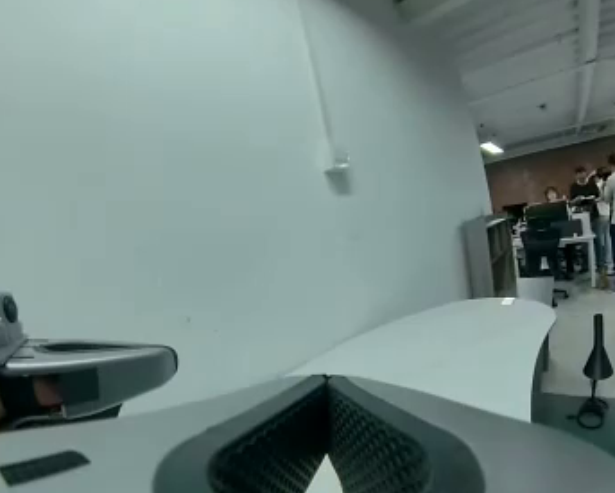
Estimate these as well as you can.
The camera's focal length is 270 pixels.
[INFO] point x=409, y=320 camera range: 90 centimeters
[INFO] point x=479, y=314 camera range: 79 centimeters
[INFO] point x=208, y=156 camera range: 61 centimeters
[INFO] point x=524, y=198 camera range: 415 centimeters
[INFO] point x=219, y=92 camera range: 63 centimeters
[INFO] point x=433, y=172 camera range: 133 centimeters
